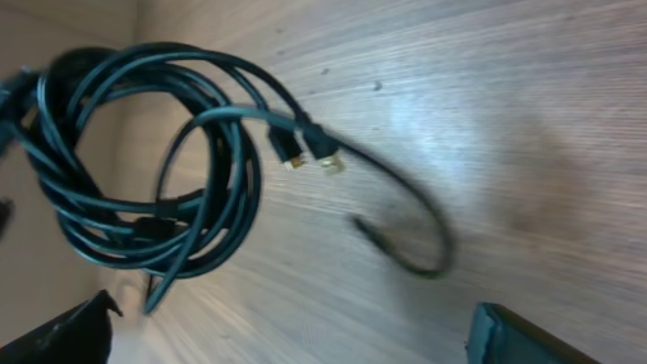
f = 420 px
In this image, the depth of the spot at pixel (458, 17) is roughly 11.4 inches.
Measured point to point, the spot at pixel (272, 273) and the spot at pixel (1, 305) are 28.3 inches apart.
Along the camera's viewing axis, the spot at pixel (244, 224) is 7.3 inches out.
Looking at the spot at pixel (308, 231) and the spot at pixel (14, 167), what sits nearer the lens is the spot at pixel (308, 231).
